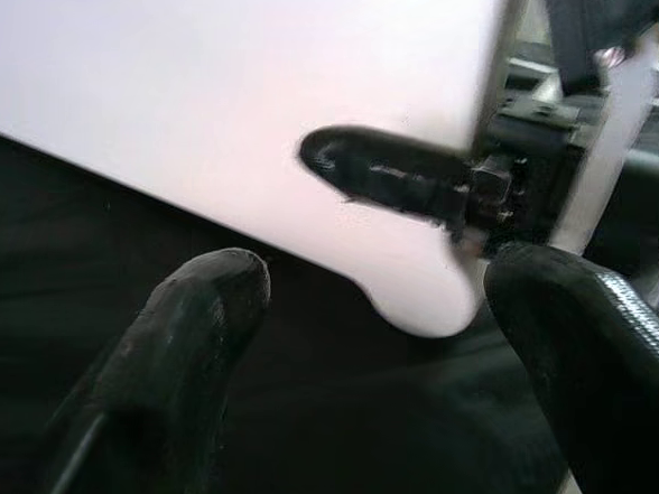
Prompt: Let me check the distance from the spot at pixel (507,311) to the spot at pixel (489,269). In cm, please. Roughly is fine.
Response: approx. 1 centimetre

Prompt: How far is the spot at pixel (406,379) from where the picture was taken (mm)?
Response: approx. 248 millimetres

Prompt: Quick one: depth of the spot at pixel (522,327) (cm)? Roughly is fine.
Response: approx. 8 centimetres

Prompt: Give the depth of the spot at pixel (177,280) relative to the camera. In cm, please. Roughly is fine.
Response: approx. 8 centimetres

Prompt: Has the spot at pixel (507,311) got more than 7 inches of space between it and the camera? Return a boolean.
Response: false

